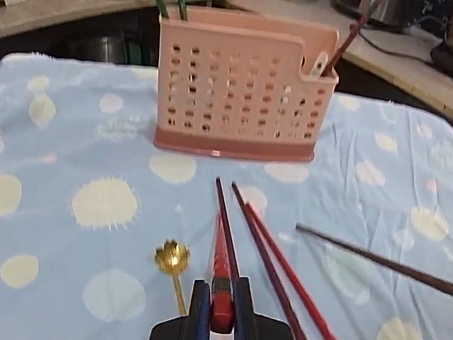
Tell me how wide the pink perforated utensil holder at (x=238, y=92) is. approx. 7.1 inches
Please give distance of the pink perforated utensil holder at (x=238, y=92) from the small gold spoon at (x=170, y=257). approx. 6.9 inches
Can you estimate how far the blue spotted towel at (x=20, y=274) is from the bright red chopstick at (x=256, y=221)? approx. 8.3 inches
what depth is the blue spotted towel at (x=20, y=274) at approx. 10.4 inches
